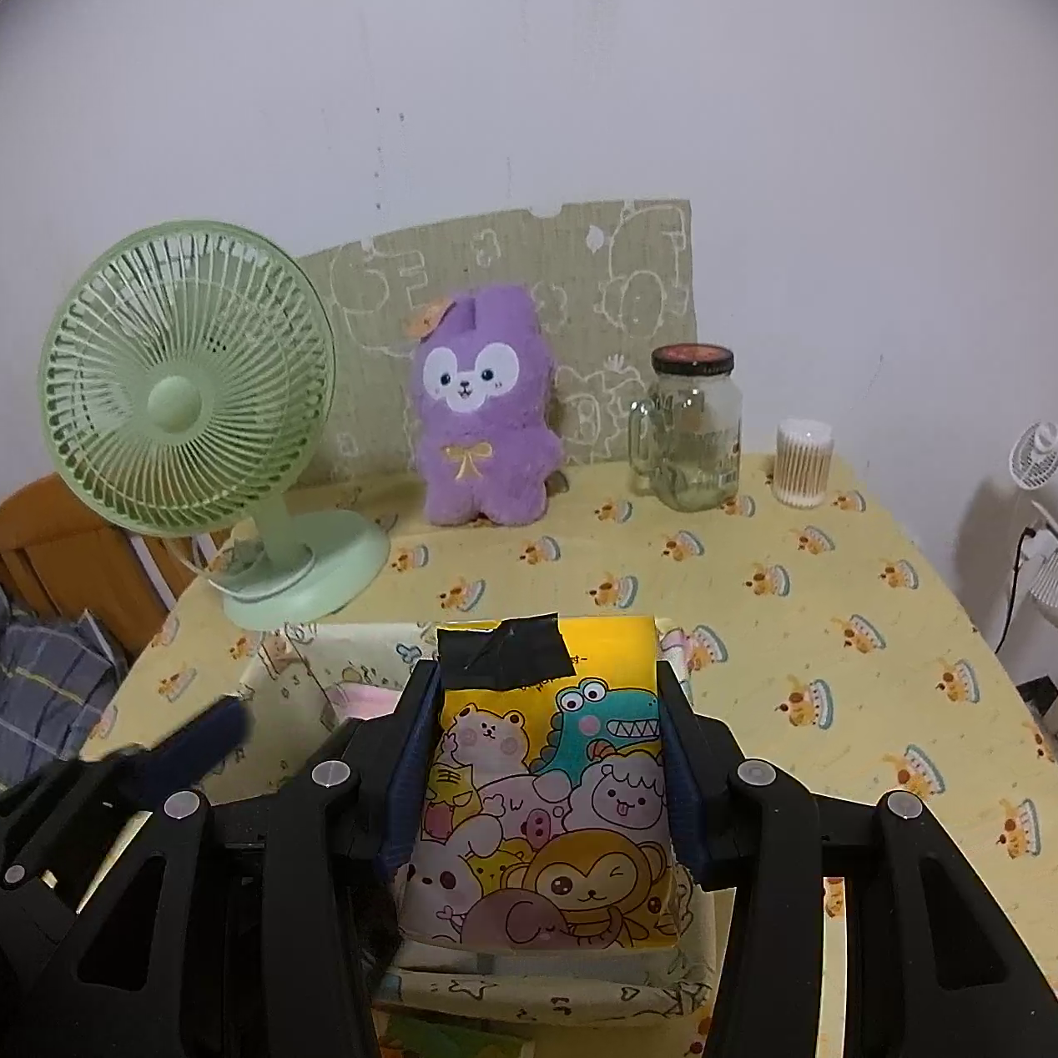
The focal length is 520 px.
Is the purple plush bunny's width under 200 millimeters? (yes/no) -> yes
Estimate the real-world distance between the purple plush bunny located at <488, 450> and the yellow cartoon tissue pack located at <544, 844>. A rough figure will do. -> 385 millimeters
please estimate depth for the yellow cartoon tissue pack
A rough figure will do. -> 82 millimeters
